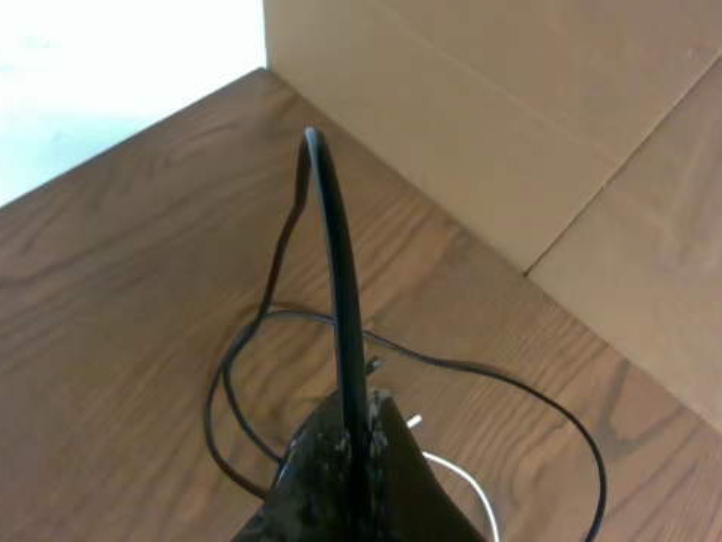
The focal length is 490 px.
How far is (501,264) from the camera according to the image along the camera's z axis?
521 millimetres

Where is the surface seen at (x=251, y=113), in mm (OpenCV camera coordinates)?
(-130, -187, 576)

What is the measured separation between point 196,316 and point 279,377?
0.311 feet

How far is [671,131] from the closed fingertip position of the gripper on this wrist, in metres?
0.348

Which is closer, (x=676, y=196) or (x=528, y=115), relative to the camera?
(x=676, y=196)

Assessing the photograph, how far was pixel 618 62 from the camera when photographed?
1.090 feet

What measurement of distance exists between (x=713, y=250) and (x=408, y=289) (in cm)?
24.9

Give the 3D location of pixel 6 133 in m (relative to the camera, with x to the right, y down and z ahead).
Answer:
(-0.313, -0.122, 0.417)

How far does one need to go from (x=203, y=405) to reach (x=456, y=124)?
33.8 centimetres

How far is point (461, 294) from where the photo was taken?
0.495 m

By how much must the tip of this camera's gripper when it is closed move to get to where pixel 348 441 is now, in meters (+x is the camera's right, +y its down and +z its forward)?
(0.001, -0.006, -0.013)

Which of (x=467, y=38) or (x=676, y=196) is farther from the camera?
(x=467, y=38)

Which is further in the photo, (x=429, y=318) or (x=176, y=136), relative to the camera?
(x=176, y=136)

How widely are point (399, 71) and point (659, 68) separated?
0.737 ft

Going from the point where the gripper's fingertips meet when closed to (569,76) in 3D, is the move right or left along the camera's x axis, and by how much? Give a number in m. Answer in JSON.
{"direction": "right", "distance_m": 0.156}

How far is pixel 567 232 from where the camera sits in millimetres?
446

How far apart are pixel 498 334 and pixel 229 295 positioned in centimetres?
26.1

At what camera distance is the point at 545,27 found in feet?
1.151

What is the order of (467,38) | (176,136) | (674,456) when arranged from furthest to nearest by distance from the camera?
(176,136) → (674,456) → (467,38)

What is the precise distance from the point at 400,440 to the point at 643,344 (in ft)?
1.531

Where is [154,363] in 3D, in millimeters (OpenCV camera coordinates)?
(-178, 80, 414)

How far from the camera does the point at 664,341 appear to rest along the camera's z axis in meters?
0.444

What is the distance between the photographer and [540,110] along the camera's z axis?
0.393 meters

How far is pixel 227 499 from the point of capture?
1.222 ft

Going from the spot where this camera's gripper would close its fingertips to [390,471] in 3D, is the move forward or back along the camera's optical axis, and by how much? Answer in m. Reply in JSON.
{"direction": "back", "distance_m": 0.028}

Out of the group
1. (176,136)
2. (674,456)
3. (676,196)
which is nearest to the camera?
(676,196)

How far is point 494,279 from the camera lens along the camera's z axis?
0.509 meters
